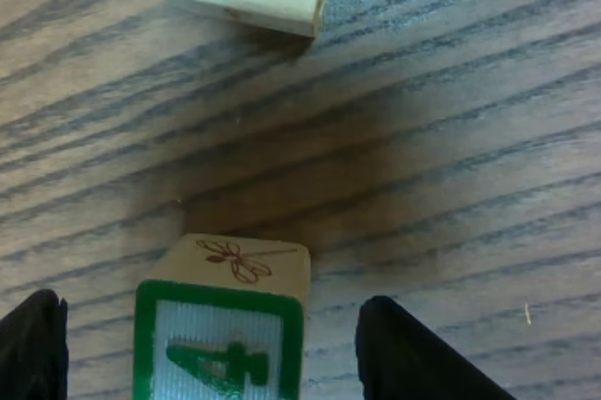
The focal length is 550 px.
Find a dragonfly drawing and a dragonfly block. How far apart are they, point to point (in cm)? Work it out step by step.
Dragonfly drawing: at (250, 269), depth ≈ 10.4 cm
Dragonfly block: at (224, 291), depth ≈ 9.4 cm
Gap across the image ≈ 0.5 cm
Depth gap = 10.4 - 9.4 = 1.0 cm
Distance = √(gap across the image² + depth gap²) = √(0.5² + 1.0²) = 1.1 cm
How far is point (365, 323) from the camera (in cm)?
9.3
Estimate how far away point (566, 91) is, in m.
0.110
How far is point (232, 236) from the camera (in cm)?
12.5
